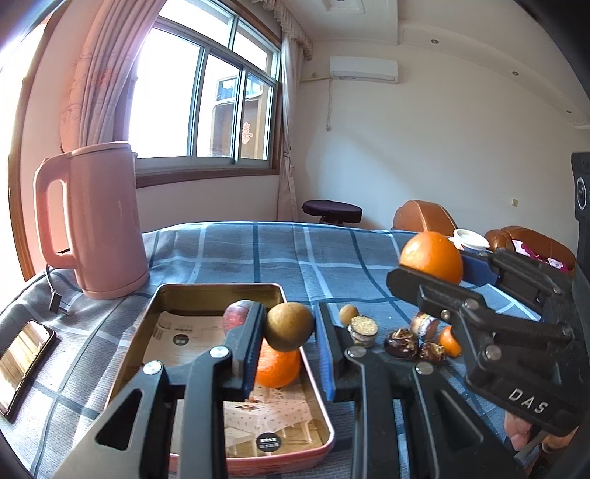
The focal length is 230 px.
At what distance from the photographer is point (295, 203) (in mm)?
2516

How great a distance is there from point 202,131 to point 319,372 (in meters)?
1.65

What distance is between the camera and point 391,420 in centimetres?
4.4

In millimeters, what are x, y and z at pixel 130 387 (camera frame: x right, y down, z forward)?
(-53, 45, 51)

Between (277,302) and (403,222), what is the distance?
175.5cm

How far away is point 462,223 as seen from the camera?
2037mm

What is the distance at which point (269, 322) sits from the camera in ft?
0.35

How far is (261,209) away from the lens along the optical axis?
2245mm

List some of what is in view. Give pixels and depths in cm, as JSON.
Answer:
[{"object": "tin tray", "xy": [155, 314], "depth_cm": 21.4}, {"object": "brown round fruit", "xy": [289, 325], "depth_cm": 10.3}, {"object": "table", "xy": [259, 250], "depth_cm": 41.3}]

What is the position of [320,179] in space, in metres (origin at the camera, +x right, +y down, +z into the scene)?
(0.378, -0.855, 2.543)

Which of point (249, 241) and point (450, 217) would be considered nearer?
point (249, 241)

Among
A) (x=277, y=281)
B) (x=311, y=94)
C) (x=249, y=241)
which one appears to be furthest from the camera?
(x=311, y=94)

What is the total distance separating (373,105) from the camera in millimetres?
2014

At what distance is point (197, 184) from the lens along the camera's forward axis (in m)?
1.34

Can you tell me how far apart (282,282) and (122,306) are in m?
0.25

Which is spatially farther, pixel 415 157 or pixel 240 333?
pixel 415 157

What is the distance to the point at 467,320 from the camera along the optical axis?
2.63 inches

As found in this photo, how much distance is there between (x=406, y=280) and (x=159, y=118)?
4.760 feet
